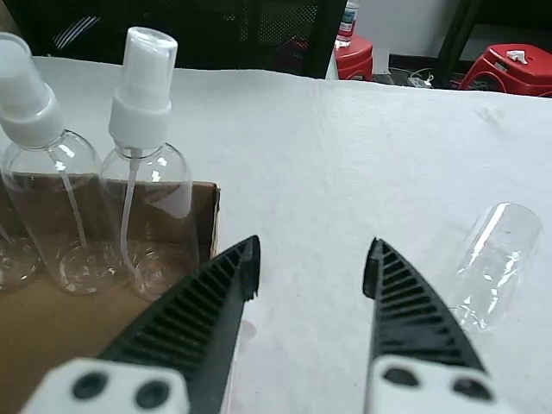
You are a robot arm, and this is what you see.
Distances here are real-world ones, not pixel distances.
est. distance the spot at (215, 89) to the spot at (15, 146): 0.269 m
far object the spot at (346, 213) vs the spot at (96, 47): The spot at (96, 47)
the spot at (15, 146) distance from lens: 0.157 m
